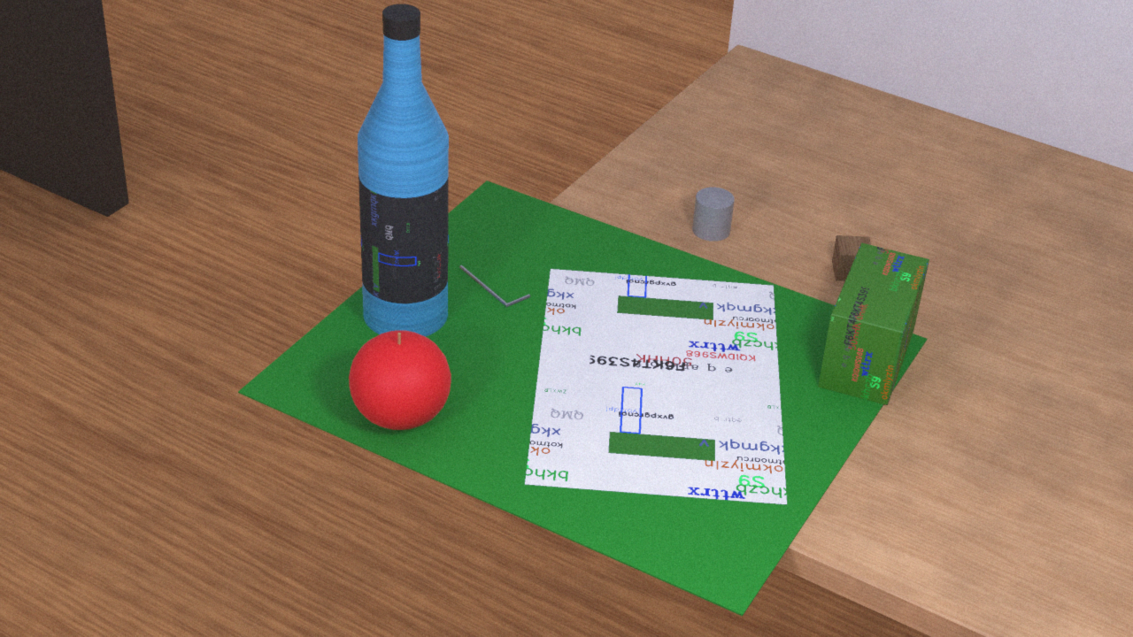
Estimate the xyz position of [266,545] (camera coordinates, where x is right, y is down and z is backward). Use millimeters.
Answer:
(-390, 295, -2173)

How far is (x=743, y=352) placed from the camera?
148.6cm

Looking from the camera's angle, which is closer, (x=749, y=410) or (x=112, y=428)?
(x=749, y=410)

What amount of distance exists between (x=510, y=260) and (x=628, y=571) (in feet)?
2.33

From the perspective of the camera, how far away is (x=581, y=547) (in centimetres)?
219.8

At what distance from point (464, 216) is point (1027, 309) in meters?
0.54

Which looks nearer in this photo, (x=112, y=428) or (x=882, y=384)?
(x=882, y=384)

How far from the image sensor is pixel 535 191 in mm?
2870

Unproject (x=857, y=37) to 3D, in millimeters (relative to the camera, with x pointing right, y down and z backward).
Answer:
(324, -313, -1861)

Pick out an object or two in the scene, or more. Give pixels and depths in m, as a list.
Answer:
- hex key [491, 292]: 1.536 m
- box [873, 323]: 1.396 m

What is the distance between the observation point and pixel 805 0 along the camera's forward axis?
187.3 cm

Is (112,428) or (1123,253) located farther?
(112,428)

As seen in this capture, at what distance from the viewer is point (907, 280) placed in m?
1.45

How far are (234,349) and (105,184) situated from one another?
1.394 ft

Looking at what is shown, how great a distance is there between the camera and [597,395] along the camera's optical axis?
1.43 meters

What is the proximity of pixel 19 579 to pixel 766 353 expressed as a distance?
1.11 metres

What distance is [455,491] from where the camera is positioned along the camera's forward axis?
2270 mm

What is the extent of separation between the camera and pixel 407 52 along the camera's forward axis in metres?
1.33
